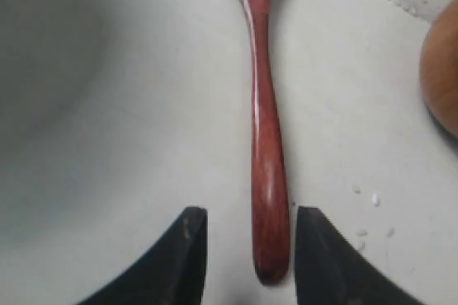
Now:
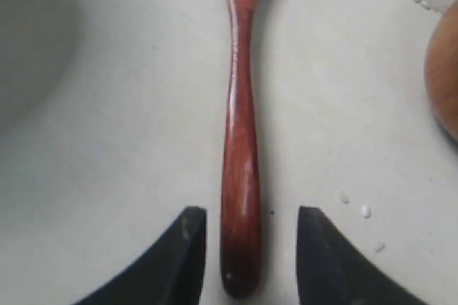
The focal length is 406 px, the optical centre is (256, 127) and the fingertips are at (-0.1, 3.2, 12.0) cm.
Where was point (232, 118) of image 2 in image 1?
[257, 114]
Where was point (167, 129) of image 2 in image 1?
[194, 128]
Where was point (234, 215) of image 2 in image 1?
[265, 206]
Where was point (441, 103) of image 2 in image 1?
[438, 99]
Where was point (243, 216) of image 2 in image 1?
[273, 207]
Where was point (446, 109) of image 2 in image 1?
[444, 103]
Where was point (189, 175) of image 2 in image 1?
[218, 171]
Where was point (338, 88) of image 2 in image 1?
[344, 87]
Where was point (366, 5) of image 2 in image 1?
[363, 12]
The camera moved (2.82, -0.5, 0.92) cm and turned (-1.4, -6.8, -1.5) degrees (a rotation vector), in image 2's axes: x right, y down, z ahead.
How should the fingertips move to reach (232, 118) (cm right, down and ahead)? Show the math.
In image 1: (257, 114)
Lens distortion: small
Corrected for the turn = (257, 114) rotated by (1.4, 6.8, 1.5) degrees = (306, 105)
Parallax in x = 306 - 232 = 74 px
Pixels from centre = 306 - 256 = 50 px
Depth = (focal length * move right - pixels from centre * move ahead) / parallax = (406 * 2.82 - 50 * 0.92) / 74 = (1144.92 - 46) / 74 = 1098.92 / 74 = 14.9 cm
Right of the camera = (x - centre x) * depth / focal length = (232 - 256) * 14.9 / 406 = -0.9 cm
Down from the camera = (y - centre y) * depth / focal length = (118 - 127) * 14.9 / 406 = -0.3 cm
From the fingertips = (right, down, depth) - fingertips = (-0.9, -0.3, 14.9) - (-0.1, 3.2, 12.0) = (-0.8, -3.5, 2.9) cm
Between the fingers? no
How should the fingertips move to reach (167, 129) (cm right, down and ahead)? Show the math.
In image 1: (194, 128)
Lens distortion: small
Corrected for the turn = (194, 128) rotated by (1.4, 6.8, 1.5) degrees = (243, 117)
Parallax in x = 243 - 167 = 76 px
Pixels from centre = 243 - 256 = -13 px
Depth = (focal length * move right - pixels from centre * move ahead) / parallax = (406 * 2.82 - (-13) * 0.92) / 76 = (1144.92 - (-11.96)) / 76 = 1156.88 / 76 = 15.2 cm
Right of the camera = (x - centre x) * depth / focal length = (167 - 256) * 15.2 / 406 = -3.3 cm
Down from the camera = (y - centre y) * depth / focal length = (129 - 127) * 15.2 / 406 = 0.1 cm
From the fingertips = (right, down, depth) - fingertips = (-3.3, 0.1, 15.2) - (-0.1, 3.2, 12.0) = (-3.2, -3.1, 3.2) cm
Between the fingers? no
